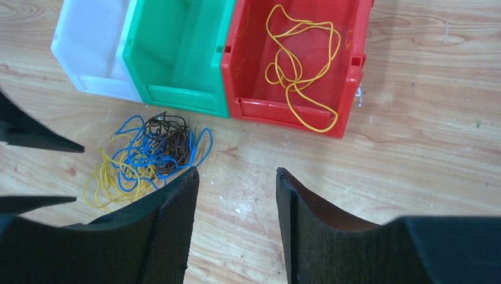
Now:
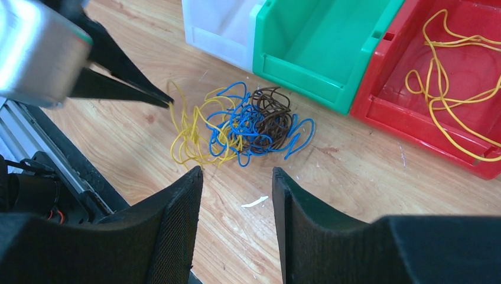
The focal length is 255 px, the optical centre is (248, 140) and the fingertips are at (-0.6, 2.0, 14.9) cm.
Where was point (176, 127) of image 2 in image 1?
[95, 172]
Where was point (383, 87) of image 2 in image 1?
[255, 84]
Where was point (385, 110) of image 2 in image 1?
[253, 106]
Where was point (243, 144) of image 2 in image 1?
[154, 171]
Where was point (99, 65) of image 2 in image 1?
out of view
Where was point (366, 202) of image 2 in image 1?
[270, 184]
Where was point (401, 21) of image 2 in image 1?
[233, 33]
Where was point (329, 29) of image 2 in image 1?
[201, 42]
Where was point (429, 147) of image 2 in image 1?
[294, 126]
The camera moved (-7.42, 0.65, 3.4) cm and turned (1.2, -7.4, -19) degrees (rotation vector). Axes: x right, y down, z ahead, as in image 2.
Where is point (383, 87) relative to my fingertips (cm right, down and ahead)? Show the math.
Same point in image 1: (255, 84)
Lens distortion: small
With the camera's turn undone = (255, 84) rotated by (-1.2, 7.4, 19) degrees = (305, 99)
Parallax in x = 305 − 383 = -78 px
Pixels from centre = 305 − 248 = 57 px
Depth = (focal length × move right − pixels from centre × move ahead) / parallax = (255 × (-7.42) − 57 × 3.4) / (-78) = (-1892.1 − 193.8) / (-78) = -2085.9 / (-78) = 26.7 cm
Right of the camera ≈ 14.3 cm
Down from the camera ≈ -5.6 cm
Offset = (right, down, depth) − fingertips = (14.3, -5.6, 26.7) − (-0.6, 2.0, 14.9) = (14.9, -7.6, 11.8) cm
Between the fingers? no
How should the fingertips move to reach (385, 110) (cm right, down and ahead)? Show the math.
Same point in image 1: (253, 106)
Lens distortion: small
With the camera's turn undone = (253, 106) rotated by (-1.2, 7.4, 19) degrees = (296, 120)
Parallax in x = 296 − 385 = -89 px
Pixels from centre = 296 − 248 = 48 px
Depth = (focal length × move right − pixels from centre × move ahead) / parallax = (255 × (-7.42) − 48 × 3.4) / (-89) = (-1892.1 − 163.2) / (-89) = -2055.3 / (-89) = 23.1 cm
Right of the camera = (x − centre x) × depth / focal length = (385 − 248) × 23.1 / 255 = 12.4 cm
Down from the camera = (y − centre y) × depth / focal length = (110 − 140) × 23.1 / 255 = -2.7 cm
Offset = (right, down, depth) − fingertips = (12.4, -2.7, 23.1) − (-0.6, 2.0, 14.9) = (13.0, -4.7, 8.2) cm
Between the fingers? no
